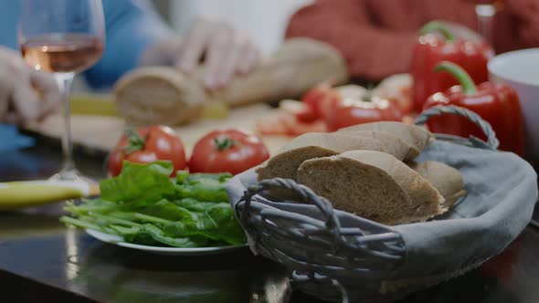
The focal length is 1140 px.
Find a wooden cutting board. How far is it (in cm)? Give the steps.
Location: (188, 133)
Edge pixels: (31, 130), (287, 137)
Span in the image = sqrt((287 - 31)^2 + (137 - 130)^2) = 256 px
Physical span ≈ 34.0 cm
Distance from the camera = focal length * physical span / span in the image = 1140 * 34.0 / 256 = 151.4 cm
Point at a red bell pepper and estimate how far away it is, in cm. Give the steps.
Location: (481, 104)
Edge pixels: (436, 93), (523, 130)
Span in the image = sqrt((523 - 436)^2 + (130 - 93)^2) = 95 px
Physical span ≈ 9.7 cm
Distance from the camera = focal length * physical span / span in the image = 1140 * 9.7 / 95 = 116.4 cm
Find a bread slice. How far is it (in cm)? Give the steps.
Location: (326, 150)
Edge pixels: (257, 170), (406, 144)
Span in the image = sqrt((406 - 257)^2 + (170 - 144)^2) = 151 px
Physical span ≈ 12.4 cm
Distance from the camera = focal length * physical span / span in the image = 1140 * 12.4 / 151 = 93.6 cm
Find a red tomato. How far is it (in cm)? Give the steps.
Location: (148, 149)
Edge pixels: (110, 153), (183, 144)
Span in the image = sqrt((183 - 110)^2 + (153 - 144)^2) = 74 px
Physical span ≈ 7.4 cm
Distance from the camera = focal length * physical span / span in the image = 1140 * 7.4 / 74 = 114.0 cm
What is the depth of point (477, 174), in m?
0.99
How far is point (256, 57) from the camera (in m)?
1.66
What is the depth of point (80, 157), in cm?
134.5
